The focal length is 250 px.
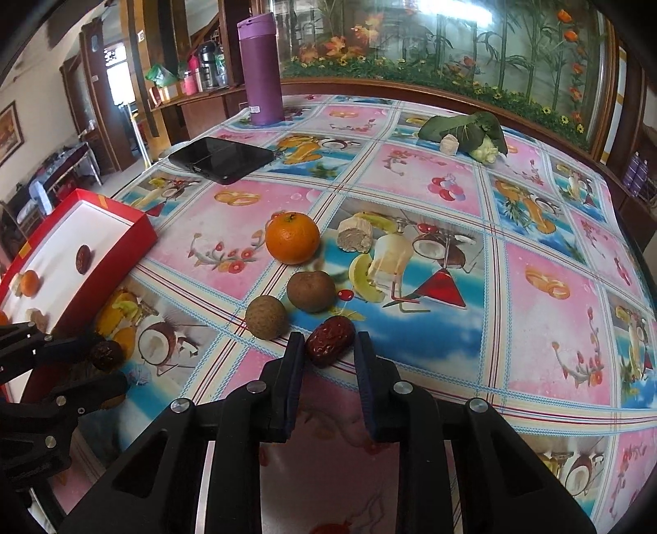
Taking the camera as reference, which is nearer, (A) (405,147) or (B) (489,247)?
(B) (489,247)

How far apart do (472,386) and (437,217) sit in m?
0.139

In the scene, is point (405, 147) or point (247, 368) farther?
point (405, 147)

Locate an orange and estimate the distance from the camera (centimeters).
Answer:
(292, 237), 15.0 centimeters

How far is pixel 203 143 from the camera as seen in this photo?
1.021ft

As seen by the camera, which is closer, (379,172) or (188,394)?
(188,394)

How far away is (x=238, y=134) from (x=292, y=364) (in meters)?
0.409

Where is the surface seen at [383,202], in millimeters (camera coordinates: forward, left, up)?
(209, -49, 63)

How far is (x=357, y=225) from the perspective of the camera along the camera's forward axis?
159mm

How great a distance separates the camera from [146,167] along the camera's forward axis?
1.728 m

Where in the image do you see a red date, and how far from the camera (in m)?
(329, 339), 0.118 m

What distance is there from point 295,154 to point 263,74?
0.667 feet

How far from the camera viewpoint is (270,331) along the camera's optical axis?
12.2cm

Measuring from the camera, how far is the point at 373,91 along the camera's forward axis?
921 millimetres

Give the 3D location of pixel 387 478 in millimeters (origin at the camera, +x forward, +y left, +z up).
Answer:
(84, -28, -92)

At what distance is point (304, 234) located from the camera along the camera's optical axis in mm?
152

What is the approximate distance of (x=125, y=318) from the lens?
0.141m

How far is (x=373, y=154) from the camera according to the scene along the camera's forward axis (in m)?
0.277

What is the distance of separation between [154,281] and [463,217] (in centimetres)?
26.2
